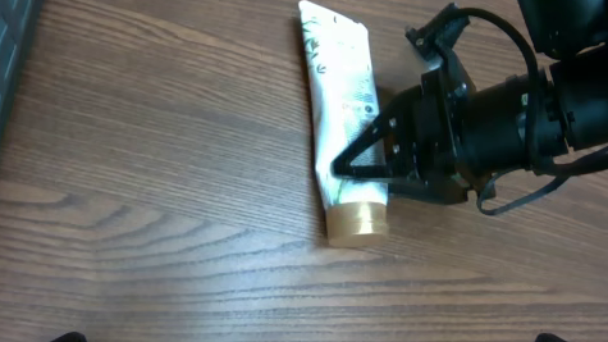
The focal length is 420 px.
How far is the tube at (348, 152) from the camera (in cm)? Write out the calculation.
True span ≈ 20.6 cm
Edge pixels: (333, 11), (358, 245)
Span in the image = √((358 - 333)² + (245 - 11)²) = 235 px
Distance from the camera = focal length × true span / span in the image = 420 × 20.6 / 235 = 36.8 cm
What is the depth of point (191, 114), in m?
0.339
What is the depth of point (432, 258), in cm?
36.8
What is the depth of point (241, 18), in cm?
36.8
